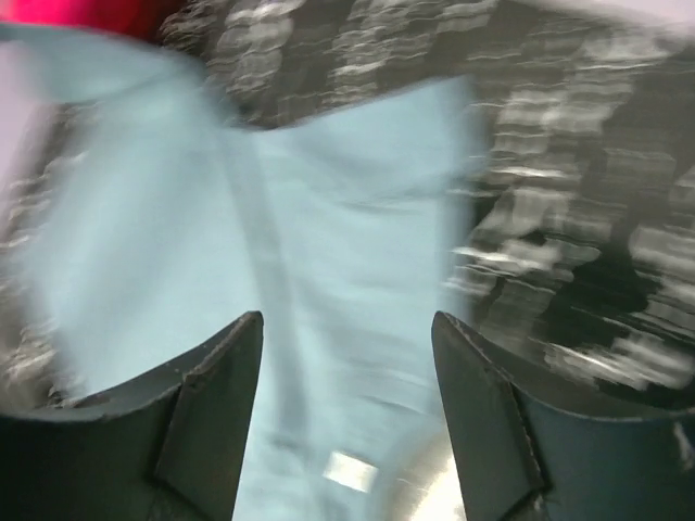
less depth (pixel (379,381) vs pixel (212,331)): pixel (379,381)
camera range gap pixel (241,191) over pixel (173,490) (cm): 39
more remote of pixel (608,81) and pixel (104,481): pixel (608,81)
